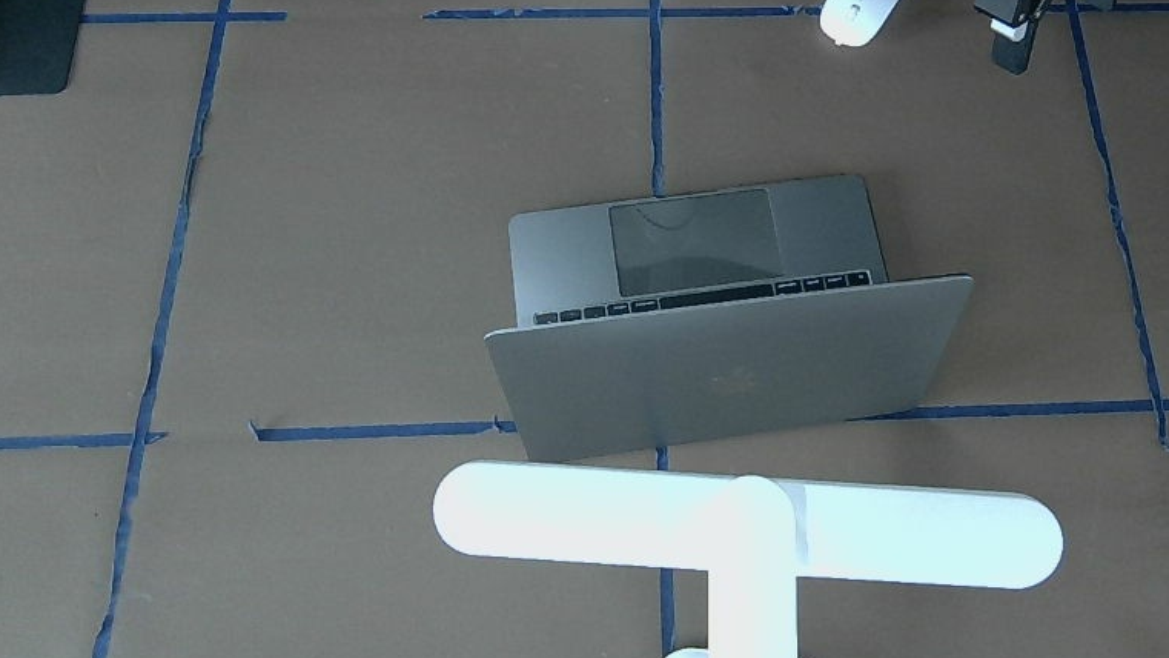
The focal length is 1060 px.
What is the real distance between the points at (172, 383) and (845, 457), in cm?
53.2
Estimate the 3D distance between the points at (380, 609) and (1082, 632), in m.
0.52
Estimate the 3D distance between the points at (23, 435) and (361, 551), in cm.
28.1
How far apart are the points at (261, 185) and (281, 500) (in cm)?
27.8
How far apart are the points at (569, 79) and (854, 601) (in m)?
0.52
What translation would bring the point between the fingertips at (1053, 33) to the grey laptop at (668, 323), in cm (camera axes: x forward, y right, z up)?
1.5, -23.2, -17.5
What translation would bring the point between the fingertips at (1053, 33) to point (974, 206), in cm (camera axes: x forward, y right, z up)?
29.0, 1.9, -8.0
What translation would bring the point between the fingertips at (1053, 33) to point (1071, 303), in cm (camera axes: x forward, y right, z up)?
25.3, 9.2, -16.5
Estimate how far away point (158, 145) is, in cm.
91.9
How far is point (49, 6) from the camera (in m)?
0.98
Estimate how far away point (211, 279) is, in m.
0.87
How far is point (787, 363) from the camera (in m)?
0.72
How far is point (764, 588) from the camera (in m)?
0.44
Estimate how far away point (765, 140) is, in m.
0.95
